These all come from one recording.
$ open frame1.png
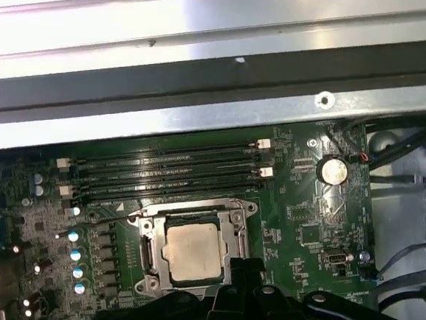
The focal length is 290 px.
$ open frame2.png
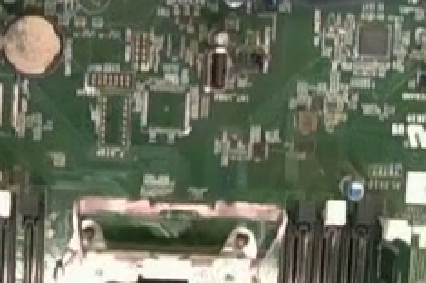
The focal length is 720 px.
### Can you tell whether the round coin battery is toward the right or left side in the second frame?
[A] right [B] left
B

